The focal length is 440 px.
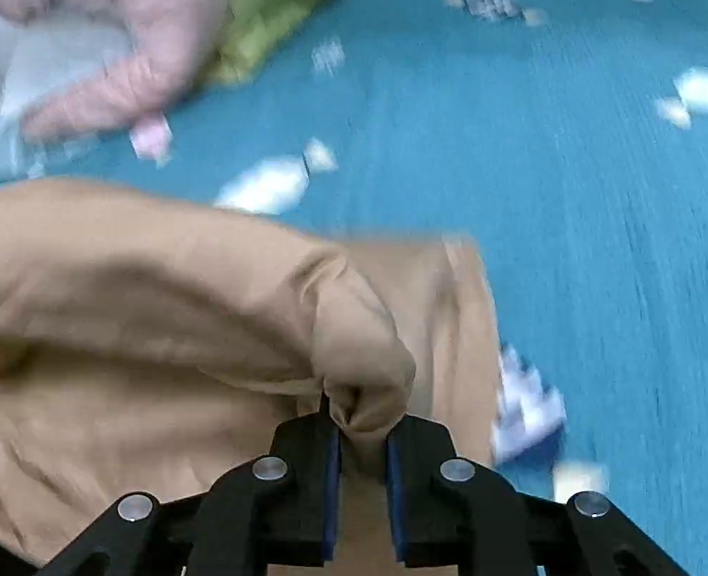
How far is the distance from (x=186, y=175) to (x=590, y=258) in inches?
16.11

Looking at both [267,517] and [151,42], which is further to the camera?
[151,42]

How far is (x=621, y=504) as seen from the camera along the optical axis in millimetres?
182

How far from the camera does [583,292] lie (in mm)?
252

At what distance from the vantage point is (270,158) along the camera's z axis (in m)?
0.425

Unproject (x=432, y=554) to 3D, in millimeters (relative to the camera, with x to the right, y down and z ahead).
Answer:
(13, 44, 63)

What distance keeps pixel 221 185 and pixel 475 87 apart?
0.890ft

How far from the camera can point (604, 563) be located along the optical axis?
0.160 ft

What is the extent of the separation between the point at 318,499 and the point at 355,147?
36.2cm

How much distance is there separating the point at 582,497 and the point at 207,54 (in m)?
0.608

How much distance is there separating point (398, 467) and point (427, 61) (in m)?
0.468

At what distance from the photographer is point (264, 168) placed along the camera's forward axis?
418 millimetres

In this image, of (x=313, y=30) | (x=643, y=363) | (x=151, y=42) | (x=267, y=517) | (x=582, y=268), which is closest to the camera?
(x=267, y=517)

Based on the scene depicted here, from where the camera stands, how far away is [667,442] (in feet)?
0.619

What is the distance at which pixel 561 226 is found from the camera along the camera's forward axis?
28.2 centimetres

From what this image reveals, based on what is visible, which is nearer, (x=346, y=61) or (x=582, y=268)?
(x=582, y=268)

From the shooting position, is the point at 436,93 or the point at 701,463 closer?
the point at 701,463

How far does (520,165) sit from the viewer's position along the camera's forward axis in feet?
1.060

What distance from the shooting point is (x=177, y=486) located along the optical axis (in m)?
0.161

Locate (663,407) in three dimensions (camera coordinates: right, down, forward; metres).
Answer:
(0.175, 0.068, 0.199)

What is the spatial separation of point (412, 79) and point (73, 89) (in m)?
0.529

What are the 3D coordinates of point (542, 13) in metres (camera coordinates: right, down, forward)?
(0.239, -0.347, 0.445)

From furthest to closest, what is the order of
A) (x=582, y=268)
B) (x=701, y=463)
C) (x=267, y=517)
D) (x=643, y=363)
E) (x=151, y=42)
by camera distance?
(x=151, y=42)
(x=582, y=268)
(x=643, y=363)
(x=701, y=463)
(x=267, y=517)
